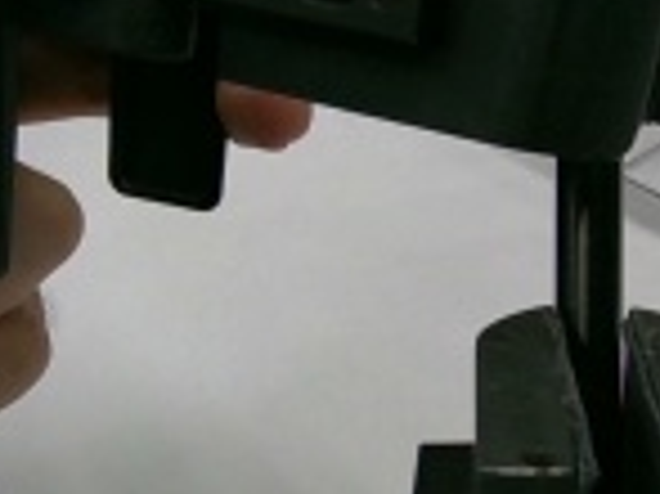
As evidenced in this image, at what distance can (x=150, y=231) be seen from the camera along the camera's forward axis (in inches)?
16.40

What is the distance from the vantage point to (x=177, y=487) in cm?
29.3

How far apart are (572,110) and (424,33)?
14 millimetres

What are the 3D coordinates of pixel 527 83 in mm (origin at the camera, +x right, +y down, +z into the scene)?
(17, -14, 82)

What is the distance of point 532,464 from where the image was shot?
70 mm

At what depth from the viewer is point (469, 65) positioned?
85mm

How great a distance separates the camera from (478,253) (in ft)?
1.133

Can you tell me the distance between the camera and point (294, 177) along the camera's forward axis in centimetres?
42.4

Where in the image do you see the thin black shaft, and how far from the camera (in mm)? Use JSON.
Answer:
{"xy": [590, 276], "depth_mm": 86}

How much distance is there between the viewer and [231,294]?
36.7 centimetres

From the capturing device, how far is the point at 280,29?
9.6cm

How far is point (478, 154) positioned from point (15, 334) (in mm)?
255

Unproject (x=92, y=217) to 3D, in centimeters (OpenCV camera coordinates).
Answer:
(-9.7, -1.1, 43.8)

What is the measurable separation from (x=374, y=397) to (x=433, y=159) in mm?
138
